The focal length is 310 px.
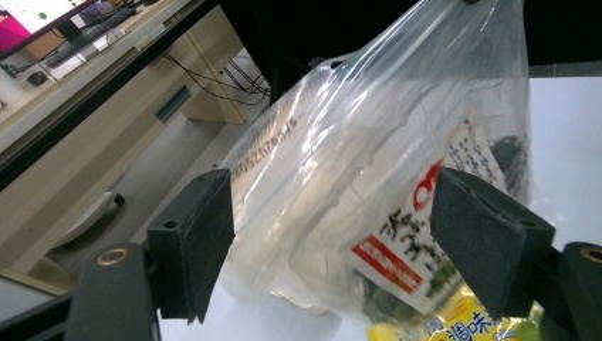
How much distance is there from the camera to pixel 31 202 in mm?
1113

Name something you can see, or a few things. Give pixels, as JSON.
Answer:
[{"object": "clear bag", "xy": [396, 176]}]

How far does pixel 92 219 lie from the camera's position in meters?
1.628

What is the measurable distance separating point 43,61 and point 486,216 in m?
1.691

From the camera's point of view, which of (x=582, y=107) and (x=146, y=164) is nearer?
(x=582, y=107)

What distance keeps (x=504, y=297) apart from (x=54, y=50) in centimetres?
173.8

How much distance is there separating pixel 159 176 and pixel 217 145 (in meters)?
0.388

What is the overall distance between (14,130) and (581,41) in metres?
1.835

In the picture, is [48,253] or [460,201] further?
[48,253]

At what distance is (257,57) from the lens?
1.484 metres

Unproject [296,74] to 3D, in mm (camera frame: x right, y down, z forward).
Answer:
(-29, -493, 1583)

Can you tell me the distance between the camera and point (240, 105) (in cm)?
180.3

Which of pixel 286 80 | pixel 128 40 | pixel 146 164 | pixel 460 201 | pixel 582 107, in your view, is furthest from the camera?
pixel 146 164

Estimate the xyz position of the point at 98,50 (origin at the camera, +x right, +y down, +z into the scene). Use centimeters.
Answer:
(-80.9, -47.9, 121.8)

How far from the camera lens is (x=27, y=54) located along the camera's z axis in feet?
4.202

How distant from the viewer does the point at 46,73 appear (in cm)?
122.0

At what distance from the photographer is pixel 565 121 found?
0.389 m

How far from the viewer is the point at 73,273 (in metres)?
1.522
